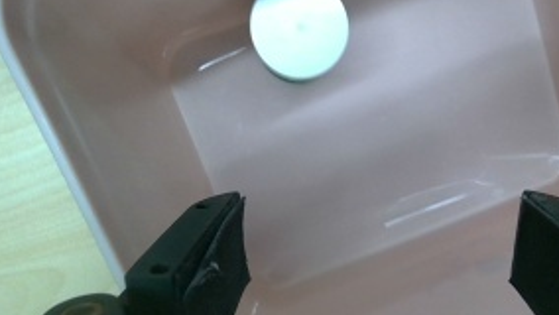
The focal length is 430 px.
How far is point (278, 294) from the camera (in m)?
0.25
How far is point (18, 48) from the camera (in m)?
0.10
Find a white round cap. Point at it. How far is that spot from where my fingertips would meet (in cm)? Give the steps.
Where the fingertips would meet: pixel (375, 221), depth: about 11.4 cm
White round cap: pixel (300, 26), depth: about 17.3 cm
Forward = object depth - fingertip depth = 17.3 - 11.4 = 5.9 cm
Right of the fingertips: about -2.5 cm
Down from the fingertips: about -7.5 cm
Total distance = sqrt(forward^2 + right^2 + down^2) = sqrt(5.9^2 + (-2.5)^2 + (-7.5)^2) = 9.9 cm
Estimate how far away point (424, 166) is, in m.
0.25
